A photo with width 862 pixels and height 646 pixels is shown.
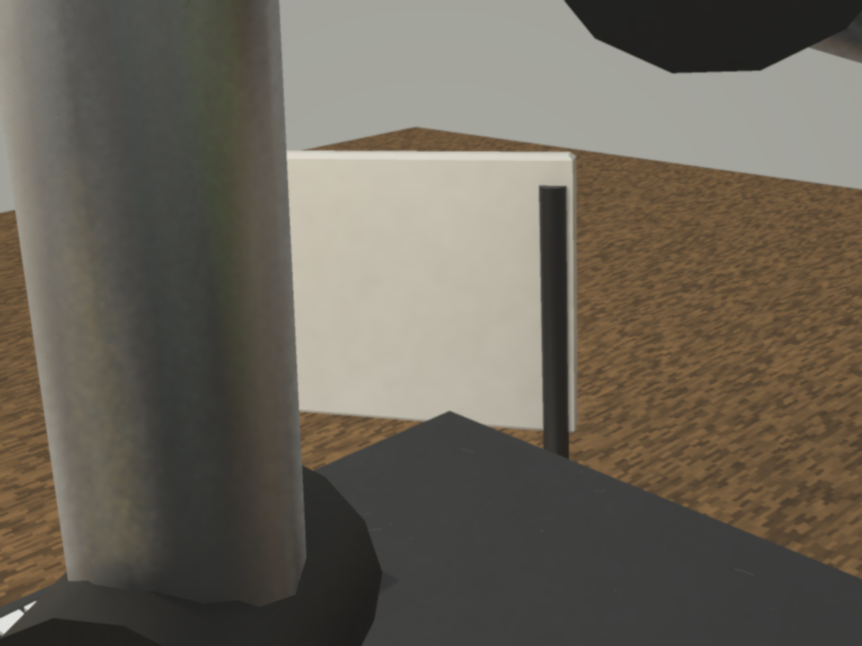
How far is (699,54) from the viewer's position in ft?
0.81

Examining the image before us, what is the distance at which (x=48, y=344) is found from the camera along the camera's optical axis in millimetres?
262

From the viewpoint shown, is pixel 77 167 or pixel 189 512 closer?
pixel 77 167

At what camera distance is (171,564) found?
10.79 inches

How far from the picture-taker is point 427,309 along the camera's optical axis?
1.15m

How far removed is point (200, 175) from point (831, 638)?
0.46 m

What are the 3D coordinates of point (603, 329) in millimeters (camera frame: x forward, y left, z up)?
(2972, -478, -19)

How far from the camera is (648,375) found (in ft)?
8.72

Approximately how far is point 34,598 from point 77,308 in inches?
16.52

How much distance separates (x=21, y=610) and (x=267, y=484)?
38.8 centimetres

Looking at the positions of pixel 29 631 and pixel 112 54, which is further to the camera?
pixel 29 631

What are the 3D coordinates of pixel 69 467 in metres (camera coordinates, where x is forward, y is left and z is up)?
(0.272, 0.092, -0.037)

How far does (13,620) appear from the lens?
0.59 metres

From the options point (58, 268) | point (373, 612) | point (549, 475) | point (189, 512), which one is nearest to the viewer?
point (58, 268)

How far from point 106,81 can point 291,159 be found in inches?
36.12

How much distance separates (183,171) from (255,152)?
20 millimetres

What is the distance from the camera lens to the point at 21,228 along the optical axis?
25.6 cm

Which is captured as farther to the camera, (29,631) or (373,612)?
(373,612)

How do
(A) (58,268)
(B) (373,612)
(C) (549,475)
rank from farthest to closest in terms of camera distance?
(C) (549,475), (B) (373,612), (A) (58,268)

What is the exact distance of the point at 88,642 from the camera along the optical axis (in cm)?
26.8

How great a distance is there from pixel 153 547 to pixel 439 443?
535 millimetres

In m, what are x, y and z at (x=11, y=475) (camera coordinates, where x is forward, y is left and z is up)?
(2.332, 0.912, -0.331)

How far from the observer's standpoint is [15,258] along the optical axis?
3.97m
